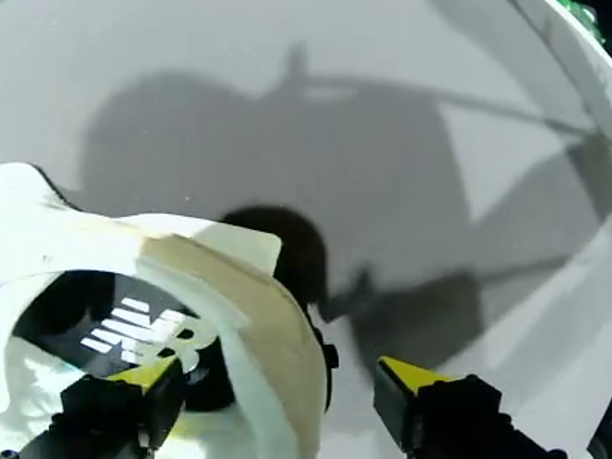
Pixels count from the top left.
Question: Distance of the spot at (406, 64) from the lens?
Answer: About 7.1 in from the camera.

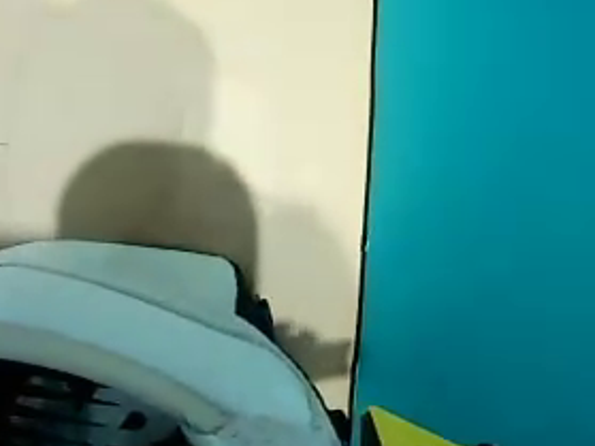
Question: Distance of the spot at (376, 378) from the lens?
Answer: About 6.8 in from the camera.

